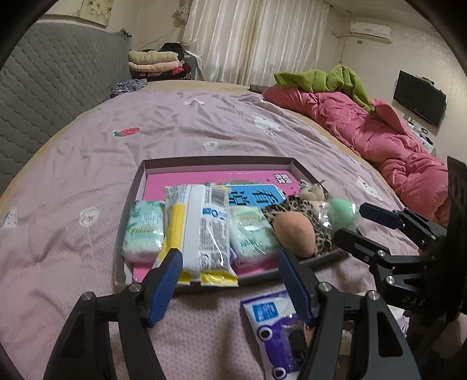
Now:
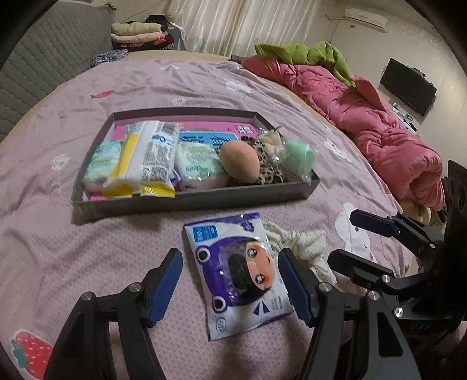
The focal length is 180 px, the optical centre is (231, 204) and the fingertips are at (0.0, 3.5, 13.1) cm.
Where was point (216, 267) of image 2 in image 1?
[277, 343]
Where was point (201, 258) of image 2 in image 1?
[263, 336]
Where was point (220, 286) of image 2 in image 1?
[281, 359]
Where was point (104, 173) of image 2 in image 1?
[149, 247]
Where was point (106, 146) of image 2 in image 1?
[143, 209]
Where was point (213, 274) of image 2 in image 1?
[275, 350]
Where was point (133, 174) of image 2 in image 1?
[190, 262]
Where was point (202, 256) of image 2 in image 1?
[264, 335]
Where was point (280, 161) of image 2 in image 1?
[330, 225]
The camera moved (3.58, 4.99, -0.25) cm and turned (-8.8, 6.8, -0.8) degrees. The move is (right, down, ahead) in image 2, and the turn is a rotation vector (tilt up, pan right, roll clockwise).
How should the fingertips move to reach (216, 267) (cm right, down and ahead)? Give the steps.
Same point in image 1: (277, 343)
Lens distortion: too large to triangulate
Estimated depth ≈ 14.1 cm
Right of the camera ≈ -1.3 cm
Down from the camera ≈ 5.2 cm
From the fingertips = (right, down, depth) - fingertips = (-1.3, 5.2, 14.1) - (0.0, 3.5, 13.1) = (-1.3, 1.7, 1.0) cm
Is that point where the fingertips would close? no
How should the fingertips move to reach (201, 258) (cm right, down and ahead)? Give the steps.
Same point in image 1: (263, 336)
Lens distortion: too large to triangulate
Estimated depth ≈ 14.7 cm
Right of the camera ≈ -2.6 cm
Down from the camera ≈ 4.6 cm
From the fingertips = (right, down, depth) - fingertips = (-2.6, 4.6, 14.7) - (0.0, 3.5, 13.1) = (-2.6, 1.1, 1.6) cm
Is that point where the fingertips would close? maybe
